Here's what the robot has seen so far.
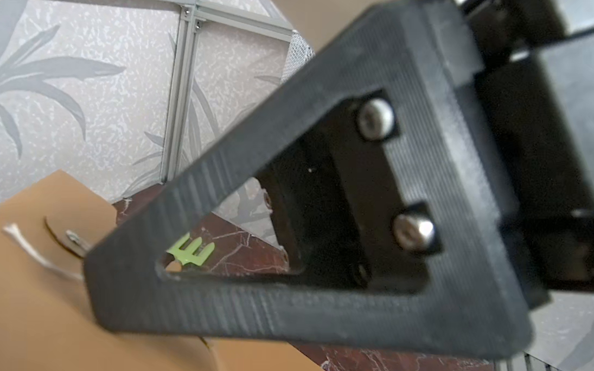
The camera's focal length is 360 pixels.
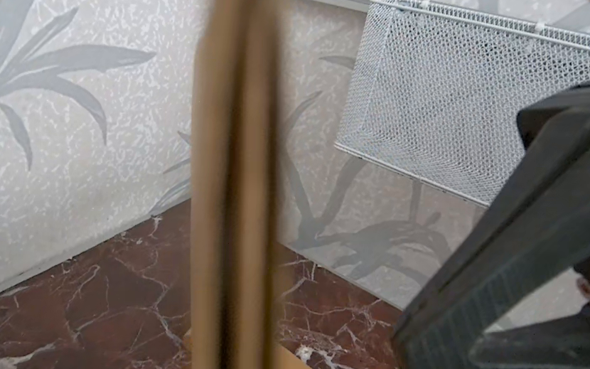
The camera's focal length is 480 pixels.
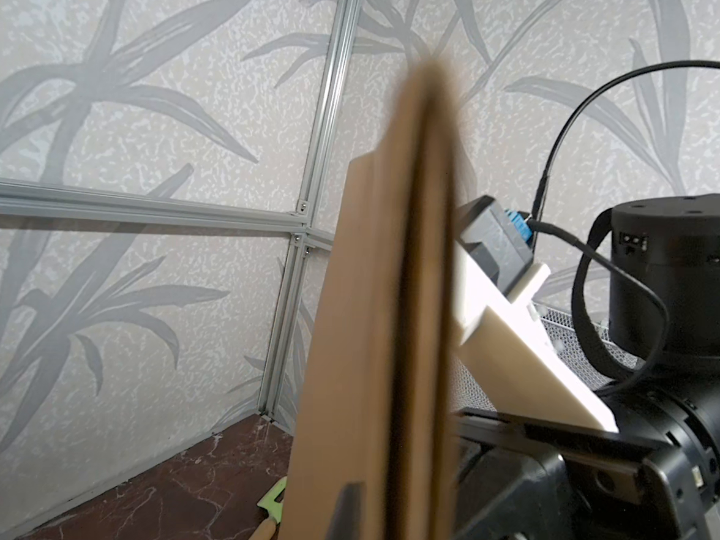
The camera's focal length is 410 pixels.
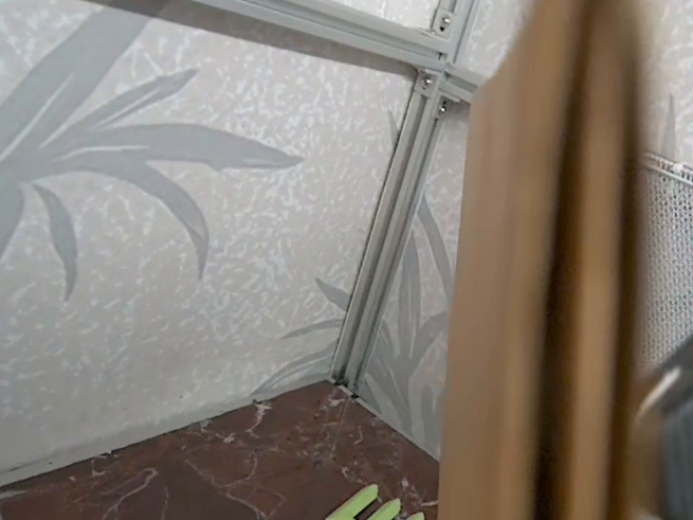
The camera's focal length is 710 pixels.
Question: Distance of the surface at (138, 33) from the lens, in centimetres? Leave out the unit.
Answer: 58.8

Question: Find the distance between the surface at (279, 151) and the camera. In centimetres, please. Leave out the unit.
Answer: 74.0

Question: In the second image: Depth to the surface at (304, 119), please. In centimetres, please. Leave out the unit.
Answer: 81.1

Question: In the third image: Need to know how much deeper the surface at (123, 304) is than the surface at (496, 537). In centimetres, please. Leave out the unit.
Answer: 46.8

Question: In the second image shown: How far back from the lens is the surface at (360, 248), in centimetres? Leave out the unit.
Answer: 82.3

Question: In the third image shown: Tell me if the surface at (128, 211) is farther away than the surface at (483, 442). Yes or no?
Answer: Yes

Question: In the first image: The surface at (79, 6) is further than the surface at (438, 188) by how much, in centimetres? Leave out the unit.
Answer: 44.1

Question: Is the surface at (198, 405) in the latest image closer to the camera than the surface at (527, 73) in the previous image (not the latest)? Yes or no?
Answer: No

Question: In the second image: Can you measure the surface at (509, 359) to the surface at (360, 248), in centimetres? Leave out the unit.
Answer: 70.4

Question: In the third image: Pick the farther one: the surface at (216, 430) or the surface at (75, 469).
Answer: surface at (216, 430)

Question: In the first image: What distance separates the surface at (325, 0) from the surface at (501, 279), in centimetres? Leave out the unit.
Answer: 8.8

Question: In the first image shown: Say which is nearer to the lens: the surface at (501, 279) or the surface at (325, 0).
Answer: surface at (501, 279)

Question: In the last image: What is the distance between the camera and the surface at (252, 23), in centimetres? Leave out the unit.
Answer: 65.3

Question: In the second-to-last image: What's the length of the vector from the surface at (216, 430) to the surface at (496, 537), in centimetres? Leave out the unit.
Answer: 77.2

